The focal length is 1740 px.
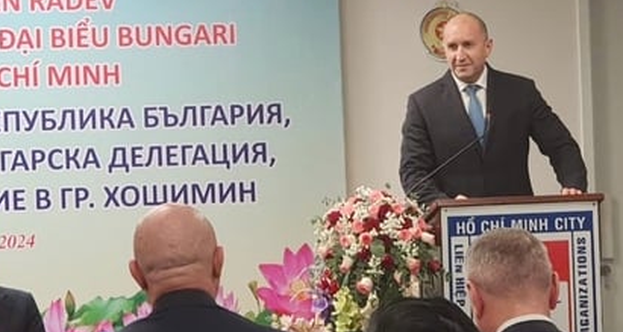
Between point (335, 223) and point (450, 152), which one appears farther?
point (450, 152)

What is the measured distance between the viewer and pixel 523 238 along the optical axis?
4.01 metres

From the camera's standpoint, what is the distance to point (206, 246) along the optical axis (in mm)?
3945

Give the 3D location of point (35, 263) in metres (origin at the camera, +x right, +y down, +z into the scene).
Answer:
(-1.24, 0.44, 7.81)

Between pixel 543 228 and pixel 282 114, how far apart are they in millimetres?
2497

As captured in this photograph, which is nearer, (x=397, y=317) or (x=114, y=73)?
(x=397, y=317)

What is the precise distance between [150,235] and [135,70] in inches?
160

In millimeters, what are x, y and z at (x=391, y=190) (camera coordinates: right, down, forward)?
(382, 115, 8283)

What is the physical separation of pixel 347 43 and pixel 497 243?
4317 mm

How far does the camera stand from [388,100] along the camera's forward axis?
8274 millimetres

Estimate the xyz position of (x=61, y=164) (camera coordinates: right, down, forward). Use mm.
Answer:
(-1133, -7, 7871)

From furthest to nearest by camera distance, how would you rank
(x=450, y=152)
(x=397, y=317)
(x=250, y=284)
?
(x=250, y=284) > (x=450, y=152) > (x=397, y=317)

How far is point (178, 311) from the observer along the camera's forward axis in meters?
3.74

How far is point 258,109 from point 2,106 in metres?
1.17

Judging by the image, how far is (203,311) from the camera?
3.74 meters

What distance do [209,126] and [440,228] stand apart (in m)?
2.53

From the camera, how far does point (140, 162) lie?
7.95 m

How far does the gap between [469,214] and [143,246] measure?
1965mm

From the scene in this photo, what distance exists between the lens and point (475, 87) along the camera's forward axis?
22.7 ft

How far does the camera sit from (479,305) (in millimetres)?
3983

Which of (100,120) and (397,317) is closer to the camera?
(397,317)

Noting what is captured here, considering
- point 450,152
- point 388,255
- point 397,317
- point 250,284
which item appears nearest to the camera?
point 397,317

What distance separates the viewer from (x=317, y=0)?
813 centimetres
